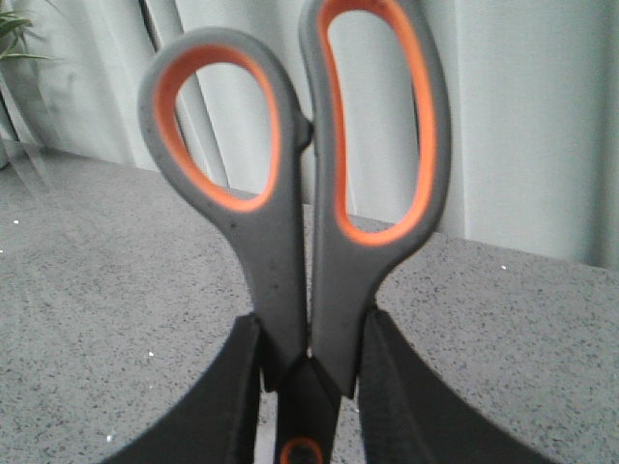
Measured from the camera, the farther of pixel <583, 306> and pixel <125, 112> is pixel <125, 112>.
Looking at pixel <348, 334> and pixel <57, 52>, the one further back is pixel <57, 52>.
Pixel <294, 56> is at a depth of 45 centimetres.
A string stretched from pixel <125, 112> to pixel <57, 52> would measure 14 centimetres.
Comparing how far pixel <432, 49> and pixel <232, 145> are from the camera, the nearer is pixel <432, 49>.
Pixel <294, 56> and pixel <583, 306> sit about 32 centimetres from each other.
